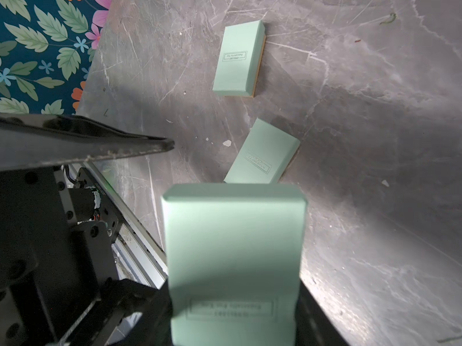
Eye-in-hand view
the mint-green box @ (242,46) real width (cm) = 5.3
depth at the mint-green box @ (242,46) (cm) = 23.5
